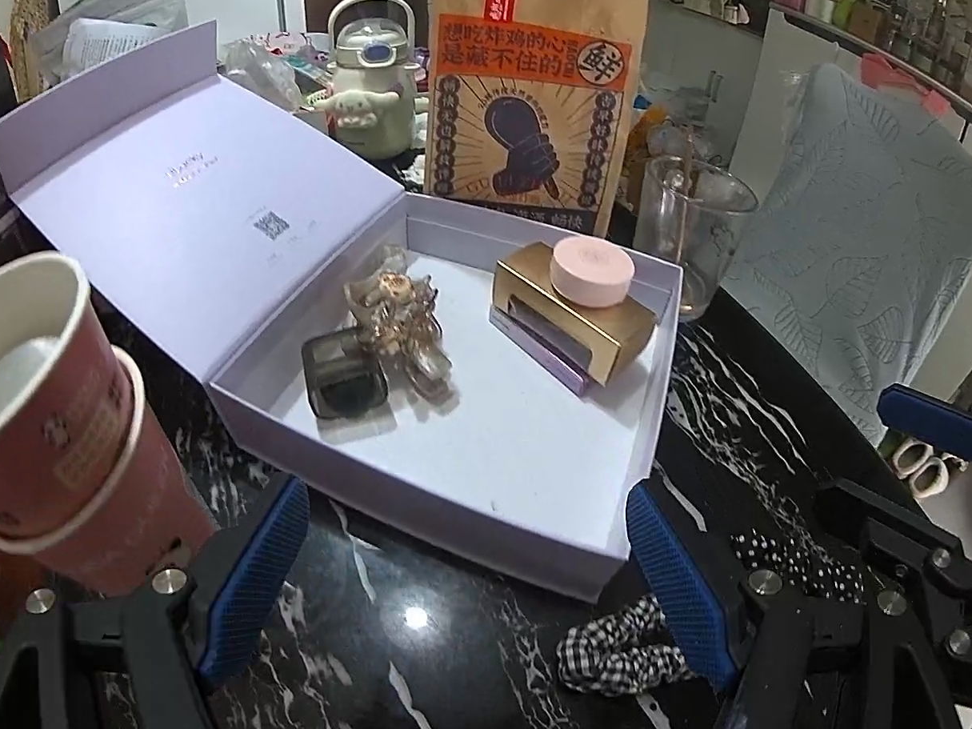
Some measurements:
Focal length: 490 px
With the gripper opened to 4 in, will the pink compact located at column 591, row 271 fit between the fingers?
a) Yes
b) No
a)
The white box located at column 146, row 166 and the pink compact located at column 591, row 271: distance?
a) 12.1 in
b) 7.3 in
a)
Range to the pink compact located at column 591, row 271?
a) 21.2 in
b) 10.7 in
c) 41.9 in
b)
